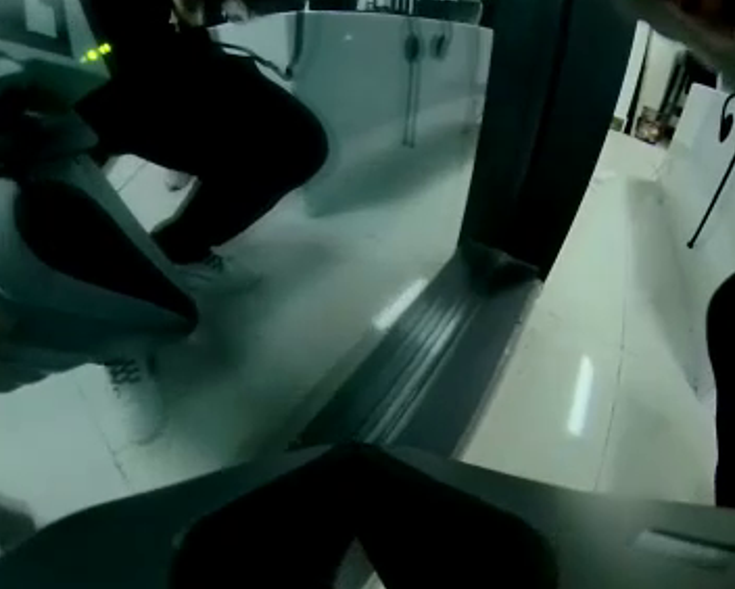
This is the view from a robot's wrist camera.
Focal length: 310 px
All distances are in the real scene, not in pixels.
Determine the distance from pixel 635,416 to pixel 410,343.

Roughly 0.476 m

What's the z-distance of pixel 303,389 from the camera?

Roughly 0.535 m

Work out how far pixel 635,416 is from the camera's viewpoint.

Roughly 0.468 m

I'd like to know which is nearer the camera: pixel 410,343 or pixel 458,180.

Pixel 410,343

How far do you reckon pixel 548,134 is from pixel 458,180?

Roughly 0.727 m

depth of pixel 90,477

Roughly 0.393 m

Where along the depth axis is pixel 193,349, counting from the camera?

Roughly 0.587 m

